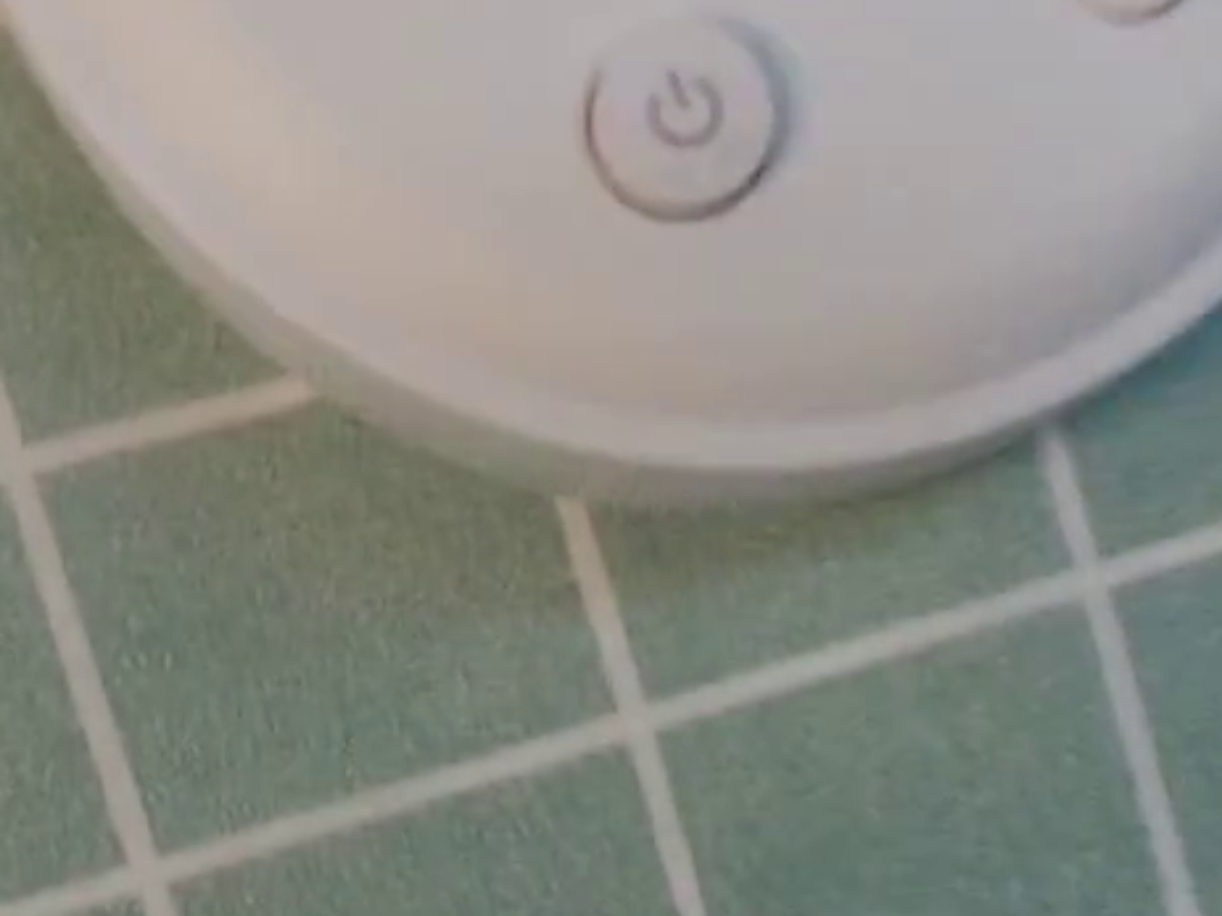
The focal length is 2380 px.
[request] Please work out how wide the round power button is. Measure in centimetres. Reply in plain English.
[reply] roughly 1.5 centimetres
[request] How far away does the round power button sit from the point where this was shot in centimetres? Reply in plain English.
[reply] It's 18.8 centimetres away.
